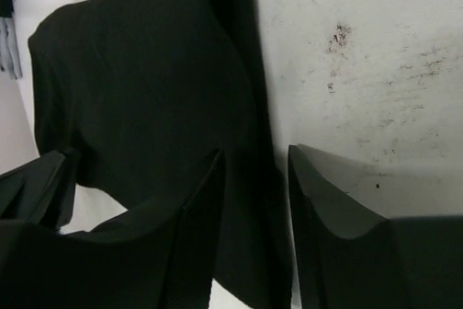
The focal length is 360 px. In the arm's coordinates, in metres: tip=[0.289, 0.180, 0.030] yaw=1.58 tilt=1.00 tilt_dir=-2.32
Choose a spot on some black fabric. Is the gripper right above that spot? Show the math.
Black fabric: pixel (149, 74)
Going straight down, the gripper lands at: (279, 147)
Offset right in the image ≈ -0.091 m
Offset up in the image ≈ 0.023 m
Image right, in the arm's axes = (cos(yaw), sin(yaw)) = (cos(1.58), sin(1.58)) = (-0.009, 1.000)
Image up, in the arm's axes = (-sin(yaw), cos(yaw)) = (-1.000, -0.009)
Move = offset right × image right + offset up × image up = -0.091 × (-0.009, 1.000) + 0.023 × (-1.000, -0.009) = (-0.022, -0.091) m
Goal = tip + move = (0.289, 0.180) + (-0.022, -0.091) = (0.267, 0.089) m
Length of the move = √((-0.022)² + (-0.091)²) = 0.094 m
Lined up (within 0.02 m)? 0.094 ≥ 0.02, so no
